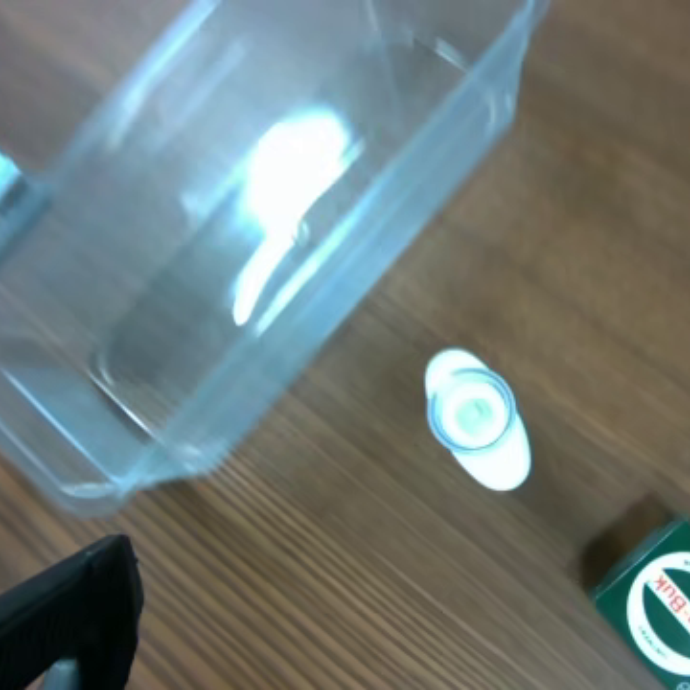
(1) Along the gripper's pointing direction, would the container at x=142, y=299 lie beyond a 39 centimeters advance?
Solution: No.
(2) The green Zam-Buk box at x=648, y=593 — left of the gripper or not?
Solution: No.
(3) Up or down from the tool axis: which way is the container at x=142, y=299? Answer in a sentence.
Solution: For pointing at the container at x=142, y=299, the required vertical shift in the tool frame is down.
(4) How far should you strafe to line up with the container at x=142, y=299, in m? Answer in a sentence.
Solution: The arm's lateral step to align the jaws with the container at x=142, y=299 is 0.182 meters to the left.
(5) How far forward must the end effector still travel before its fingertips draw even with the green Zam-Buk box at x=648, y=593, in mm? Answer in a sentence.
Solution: Looking down the gripper's axis, the fingertips are behind the green Zam-Buk box at x=648, y=593 by 150 millimeters.
